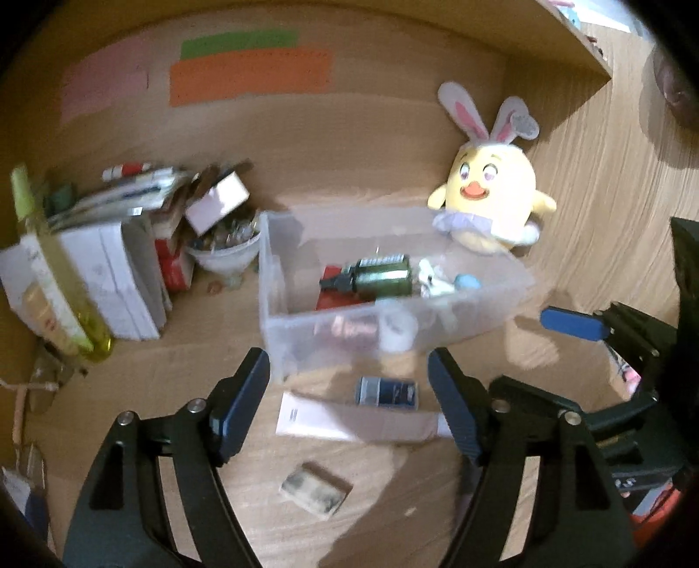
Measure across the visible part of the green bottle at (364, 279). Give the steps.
Real span ≈ 9.4 cm
Edges: (320, 284), (412, 274)
Span in the image = √((412 − 320)² + (284 − 274)²) = 93 px
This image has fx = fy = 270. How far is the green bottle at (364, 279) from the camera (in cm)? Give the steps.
Depth = focal length × real span / span in the image = 270 × 9.4 / 93 = 27.3 cm
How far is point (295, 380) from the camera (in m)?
0.215
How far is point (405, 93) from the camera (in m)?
0.314
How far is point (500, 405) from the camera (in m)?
0.069
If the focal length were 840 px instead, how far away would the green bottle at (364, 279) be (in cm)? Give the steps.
Depth = focal length × real span / span in the image = 840 × 9.4 / 93 = 84.9 cm
